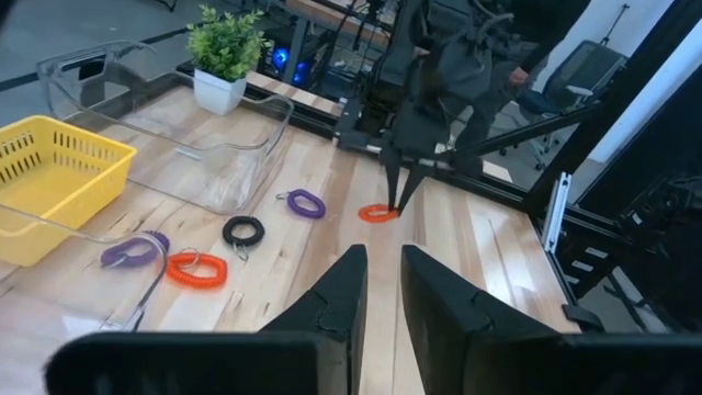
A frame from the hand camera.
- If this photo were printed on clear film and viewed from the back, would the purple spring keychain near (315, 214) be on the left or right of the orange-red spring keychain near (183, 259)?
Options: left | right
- left
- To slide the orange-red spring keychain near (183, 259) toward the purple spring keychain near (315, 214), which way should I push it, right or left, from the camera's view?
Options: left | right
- right
